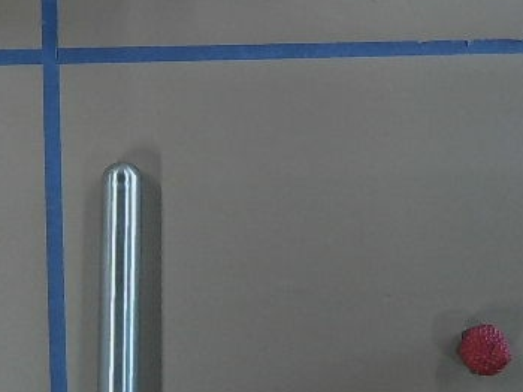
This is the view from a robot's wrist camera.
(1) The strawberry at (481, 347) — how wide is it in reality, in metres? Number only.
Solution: 0.031
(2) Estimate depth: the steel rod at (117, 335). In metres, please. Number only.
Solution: 0.408
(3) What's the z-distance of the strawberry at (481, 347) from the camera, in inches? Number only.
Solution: 16.5
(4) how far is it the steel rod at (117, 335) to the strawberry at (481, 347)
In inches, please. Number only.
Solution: 8.6
